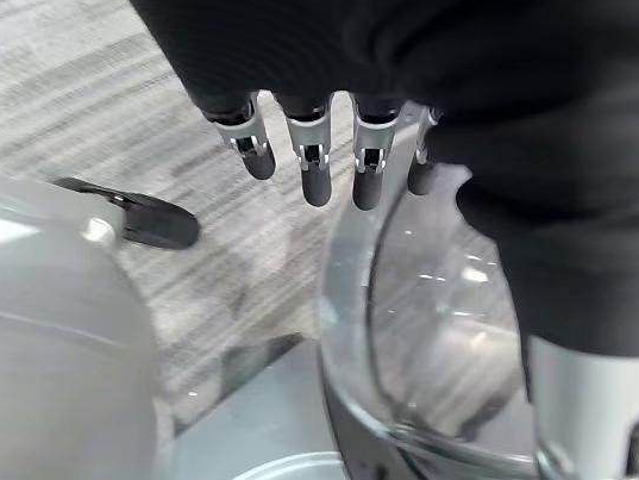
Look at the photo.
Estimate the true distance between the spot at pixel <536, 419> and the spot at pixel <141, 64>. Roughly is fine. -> About 55 centimeters apart.
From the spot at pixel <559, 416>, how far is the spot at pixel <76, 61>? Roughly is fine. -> 56 centimeters or so.
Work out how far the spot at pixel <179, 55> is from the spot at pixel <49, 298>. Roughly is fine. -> Close to 16 centimeters.
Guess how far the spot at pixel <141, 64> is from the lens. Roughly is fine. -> Approximately 49 centimeters.
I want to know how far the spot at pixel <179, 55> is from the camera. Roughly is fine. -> Roughly 8 centimeters.
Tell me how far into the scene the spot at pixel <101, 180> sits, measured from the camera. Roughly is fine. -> Approximately 48 centimeters.
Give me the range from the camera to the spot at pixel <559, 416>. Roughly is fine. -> 7 centimeters or so.
